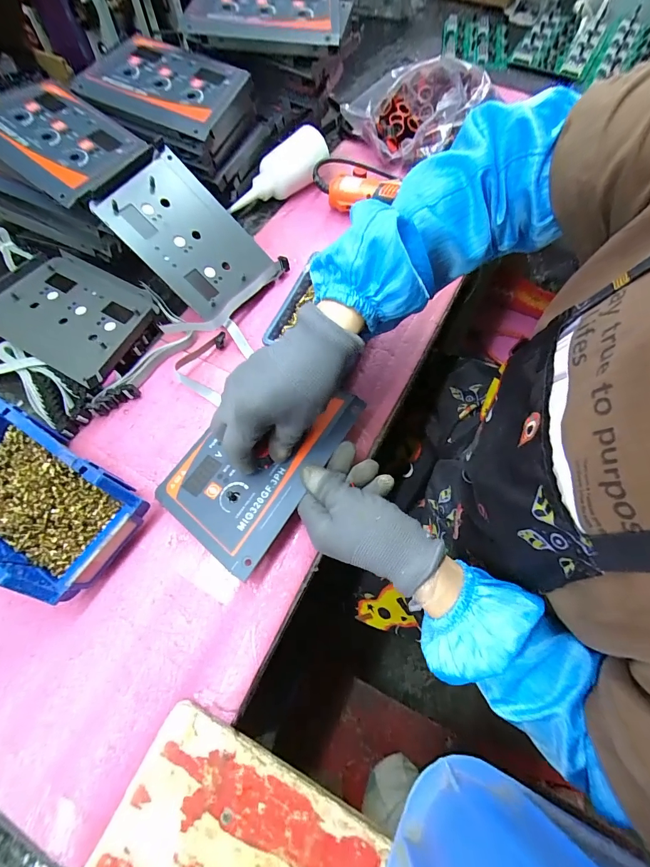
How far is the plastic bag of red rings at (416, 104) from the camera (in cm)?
54.6
